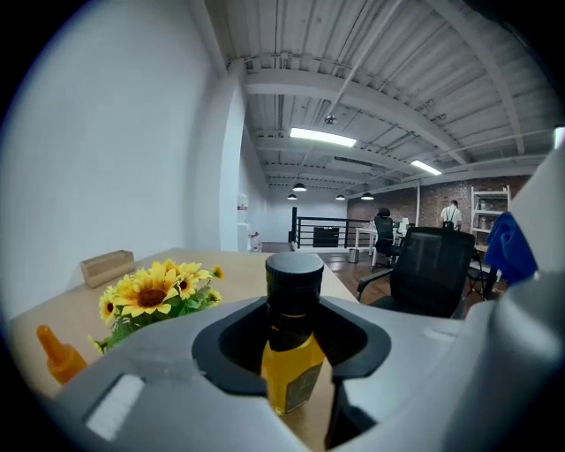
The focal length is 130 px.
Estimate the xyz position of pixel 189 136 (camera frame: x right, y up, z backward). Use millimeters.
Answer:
(-776, 746, -814)

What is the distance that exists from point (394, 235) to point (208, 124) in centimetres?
360.1

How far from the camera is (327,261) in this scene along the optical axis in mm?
2930

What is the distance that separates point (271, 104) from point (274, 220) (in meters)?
3.440

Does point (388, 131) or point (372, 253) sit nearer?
point (388, 131)

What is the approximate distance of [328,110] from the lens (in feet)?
5.011

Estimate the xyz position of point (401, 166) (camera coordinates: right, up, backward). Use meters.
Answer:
(3.621, 1.938, -3.158)

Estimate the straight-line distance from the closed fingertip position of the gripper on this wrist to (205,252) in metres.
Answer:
0.842

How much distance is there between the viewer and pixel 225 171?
112.9 cm

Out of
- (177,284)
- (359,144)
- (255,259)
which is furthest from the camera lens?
(359,144)

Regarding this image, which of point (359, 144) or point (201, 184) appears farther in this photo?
point (359, 144)

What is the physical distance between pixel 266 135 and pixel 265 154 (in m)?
0.940

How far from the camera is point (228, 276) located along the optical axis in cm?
48.7

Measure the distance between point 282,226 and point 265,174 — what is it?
6.541ft

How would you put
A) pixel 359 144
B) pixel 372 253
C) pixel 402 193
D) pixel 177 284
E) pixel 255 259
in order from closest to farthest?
pixel 177 284
pixel 255 259
pixel 359 144
pixel 372 253
pixel 402 193

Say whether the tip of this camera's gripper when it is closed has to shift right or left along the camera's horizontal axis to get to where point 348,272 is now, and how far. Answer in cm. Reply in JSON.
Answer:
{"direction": "right", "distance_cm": 119.4}

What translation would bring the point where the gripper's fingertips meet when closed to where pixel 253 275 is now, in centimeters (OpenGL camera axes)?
(-13.5, -14.0, -40.4)

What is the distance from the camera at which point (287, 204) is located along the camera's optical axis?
4.668 m

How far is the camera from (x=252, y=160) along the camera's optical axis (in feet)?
10.439

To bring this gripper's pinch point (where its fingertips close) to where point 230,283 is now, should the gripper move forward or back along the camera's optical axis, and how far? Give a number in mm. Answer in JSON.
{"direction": "forward", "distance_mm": 327}

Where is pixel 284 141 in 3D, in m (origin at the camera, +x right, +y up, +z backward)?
(-0.012, 2.171, -2.991)

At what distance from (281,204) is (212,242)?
3.763 meters

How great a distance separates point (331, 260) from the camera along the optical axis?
9.774ft

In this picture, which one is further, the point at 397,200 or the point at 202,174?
the point at 397,200

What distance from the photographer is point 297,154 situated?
3.698m

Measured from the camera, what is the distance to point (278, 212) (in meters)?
4.686

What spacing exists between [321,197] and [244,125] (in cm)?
345.2
